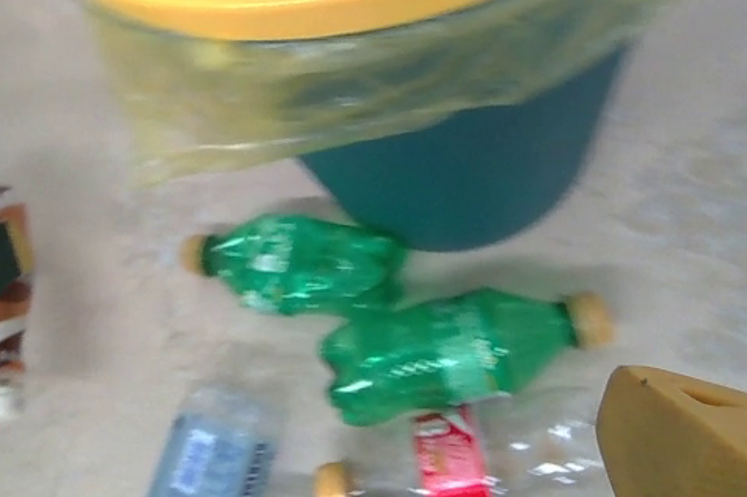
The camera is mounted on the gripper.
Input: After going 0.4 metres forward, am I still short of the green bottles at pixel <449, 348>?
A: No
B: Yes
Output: A
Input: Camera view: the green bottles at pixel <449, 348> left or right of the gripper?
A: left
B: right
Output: B
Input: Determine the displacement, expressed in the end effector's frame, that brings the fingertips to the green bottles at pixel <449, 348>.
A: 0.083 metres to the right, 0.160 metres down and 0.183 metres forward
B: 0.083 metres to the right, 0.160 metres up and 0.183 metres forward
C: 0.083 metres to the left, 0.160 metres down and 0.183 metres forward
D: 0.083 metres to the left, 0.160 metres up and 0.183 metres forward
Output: A
